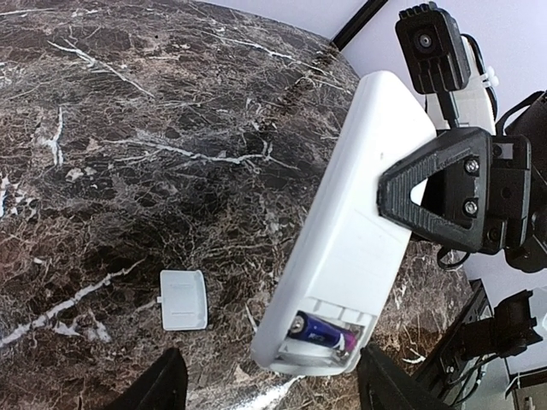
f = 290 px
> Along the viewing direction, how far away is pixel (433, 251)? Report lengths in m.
Approximately 0.462 m.
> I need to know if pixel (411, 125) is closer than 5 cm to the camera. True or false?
False.
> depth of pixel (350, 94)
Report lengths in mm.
Approximately 562 mm.
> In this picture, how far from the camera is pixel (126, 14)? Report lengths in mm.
Approximately 341 mm.
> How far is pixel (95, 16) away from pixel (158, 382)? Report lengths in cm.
Approximately 45.5 cm.
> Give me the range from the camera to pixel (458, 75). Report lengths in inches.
Approximately 5.0 in.
